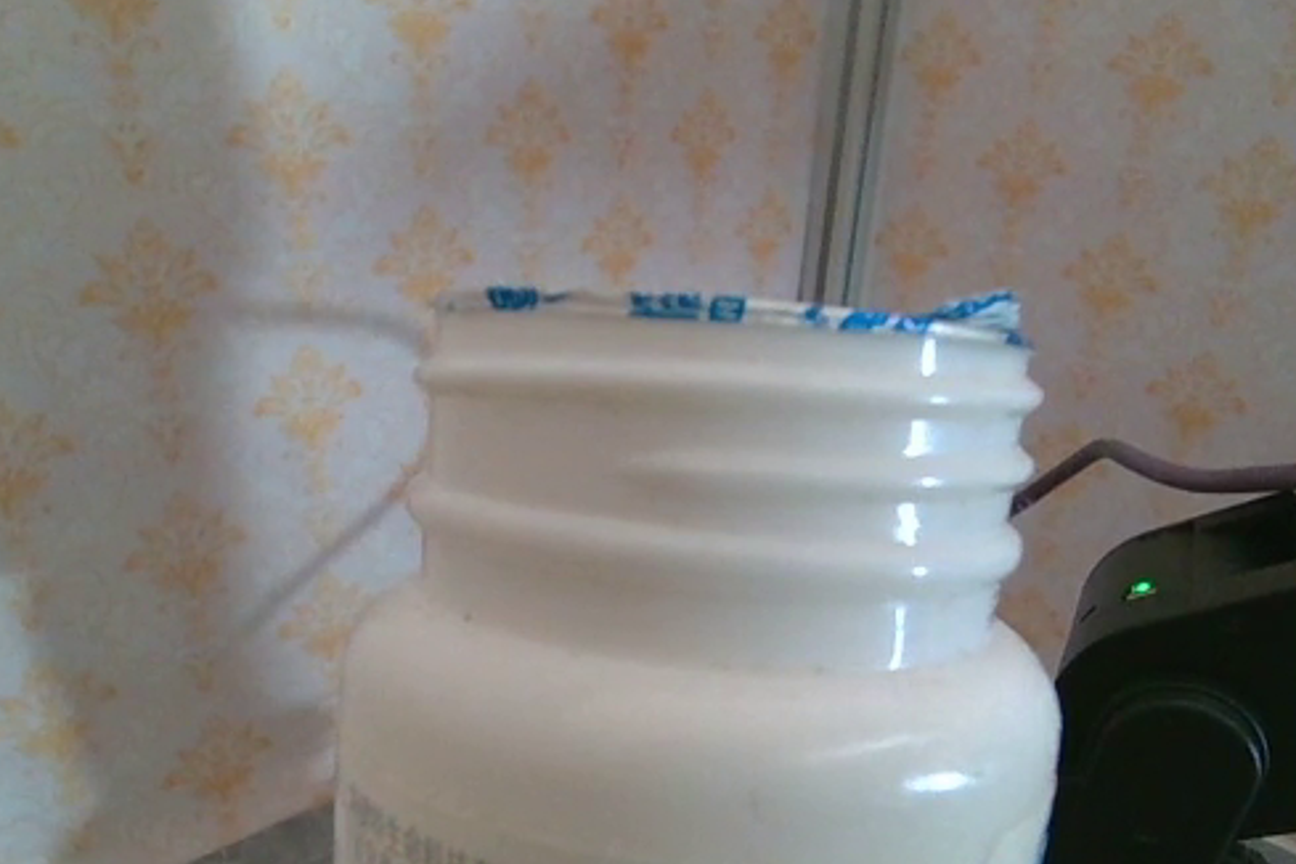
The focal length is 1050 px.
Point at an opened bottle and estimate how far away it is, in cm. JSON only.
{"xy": [698, 799], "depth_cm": 4.8}
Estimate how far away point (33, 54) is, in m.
0.391
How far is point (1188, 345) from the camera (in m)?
0.637
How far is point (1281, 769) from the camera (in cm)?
22.9
